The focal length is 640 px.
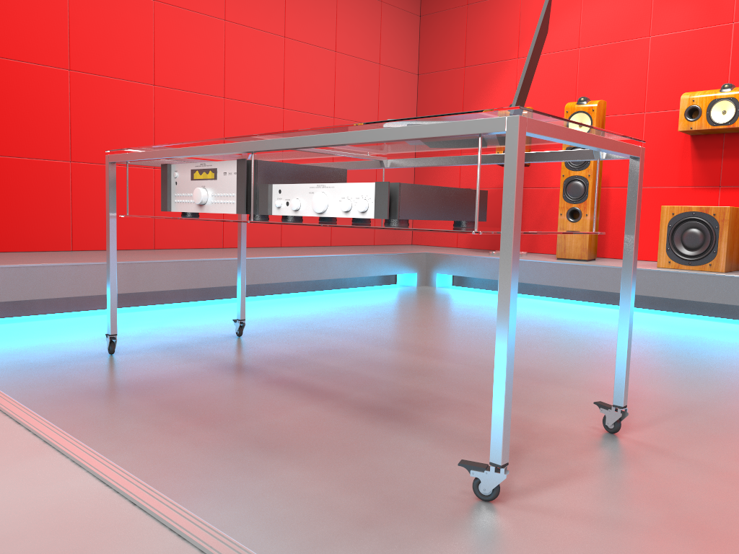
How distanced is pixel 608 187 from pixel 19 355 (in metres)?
3.83

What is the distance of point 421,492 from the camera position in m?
1.17

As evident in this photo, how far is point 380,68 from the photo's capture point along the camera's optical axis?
5300mm

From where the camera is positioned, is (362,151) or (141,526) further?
(362,151)

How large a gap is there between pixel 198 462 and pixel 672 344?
216 cm

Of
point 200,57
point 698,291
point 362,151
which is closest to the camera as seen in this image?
point 362,151

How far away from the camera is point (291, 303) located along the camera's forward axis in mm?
3584

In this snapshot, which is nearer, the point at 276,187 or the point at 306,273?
the point at 276,187

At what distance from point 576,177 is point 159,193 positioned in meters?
2.63

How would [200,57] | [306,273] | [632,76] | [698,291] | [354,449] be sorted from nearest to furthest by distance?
1. [354,449]
2. [698,291]
3. [306,273]
4. [200,57]
5. [632,76]

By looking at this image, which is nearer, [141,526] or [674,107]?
[141,526]

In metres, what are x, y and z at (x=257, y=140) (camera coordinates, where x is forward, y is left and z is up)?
(1.64, 0.29, 0.35)

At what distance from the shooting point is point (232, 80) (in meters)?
4.28

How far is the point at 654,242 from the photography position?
4324mm

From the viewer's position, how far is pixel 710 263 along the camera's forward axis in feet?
11.6

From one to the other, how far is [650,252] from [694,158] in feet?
2.17

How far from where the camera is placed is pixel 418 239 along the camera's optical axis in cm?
573

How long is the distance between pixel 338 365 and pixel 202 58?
109 inches

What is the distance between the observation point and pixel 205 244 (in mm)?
4244

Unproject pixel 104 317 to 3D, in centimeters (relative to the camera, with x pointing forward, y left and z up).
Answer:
(293, 121, -19)

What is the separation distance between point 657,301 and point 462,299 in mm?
1133

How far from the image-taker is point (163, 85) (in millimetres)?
3934

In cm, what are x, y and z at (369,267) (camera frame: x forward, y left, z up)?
(425, 0, 6)
